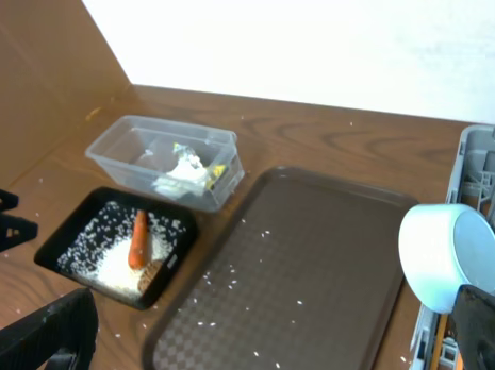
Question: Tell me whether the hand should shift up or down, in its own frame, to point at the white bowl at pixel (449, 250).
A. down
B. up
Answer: A

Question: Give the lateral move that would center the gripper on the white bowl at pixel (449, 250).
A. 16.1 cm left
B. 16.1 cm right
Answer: B

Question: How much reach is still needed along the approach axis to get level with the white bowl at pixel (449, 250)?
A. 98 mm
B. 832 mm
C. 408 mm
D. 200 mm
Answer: D

